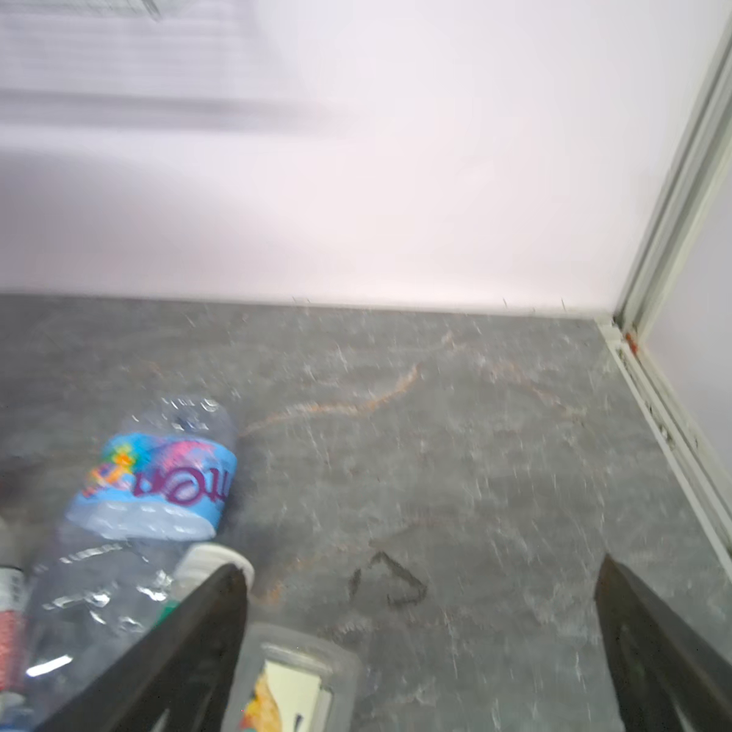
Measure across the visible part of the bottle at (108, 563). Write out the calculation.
Actual size ≈ 7.6 cm
Opposite edges: (56, 532), (167, 599)
Apparent size = √((167 - 56)² + (599 - 532)²) = 130 px
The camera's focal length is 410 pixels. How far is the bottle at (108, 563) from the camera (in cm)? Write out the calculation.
Distance from the camera = focal length · actual size / apparent size = 410 · 7.6 / 130 = 24.0 cm
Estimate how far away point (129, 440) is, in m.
0.277
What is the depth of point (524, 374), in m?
0.418
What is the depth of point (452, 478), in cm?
32.7
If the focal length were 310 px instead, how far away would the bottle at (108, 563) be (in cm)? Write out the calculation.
Distance from the camera = focal length · actual size / apparent size = 310 · 7.6 / 130 = 18.1 cm
